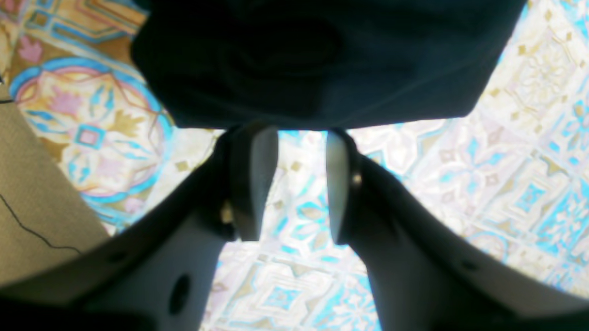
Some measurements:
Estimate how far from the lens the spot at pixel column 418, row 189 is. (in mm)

about 232 mm

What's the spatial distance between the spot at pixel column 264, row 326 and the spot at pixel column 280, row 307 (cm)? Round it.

about 3 cm

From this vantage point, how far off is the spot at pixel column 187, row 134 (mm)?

about 169 mm

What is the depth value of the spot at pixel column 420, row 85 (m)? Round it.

about 0.18 m

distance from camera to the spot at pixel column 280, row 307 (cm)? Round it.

about 25 cm

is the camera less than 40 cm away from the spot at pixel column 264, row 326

yep

